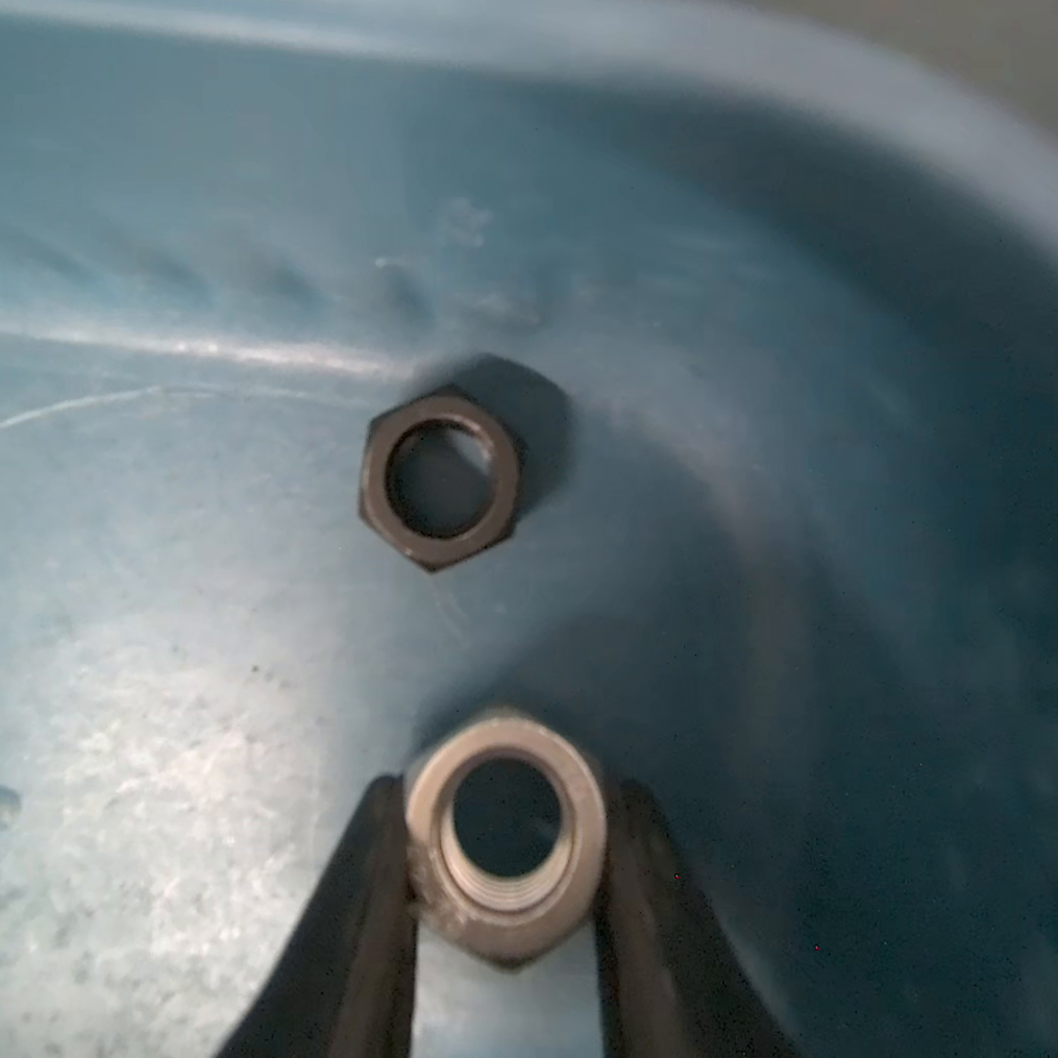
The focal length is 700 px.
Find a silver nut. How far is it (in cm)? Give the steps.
Position in the image: (445, 879)
Edge pixels: (410, 844), (607, 829)
Size in the image = sqrt((607 - 410)**2 + (844 - 829)**2) = 198 px
Physical size ~ 2.1 cm
Distance = focal length * physical size / size in the image = 700 * 2.1 / 198 = 7.4 cm
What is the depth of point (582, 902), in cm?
7.3
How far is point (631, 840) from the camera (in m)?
0.07
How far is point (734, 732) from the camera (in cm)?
10.3
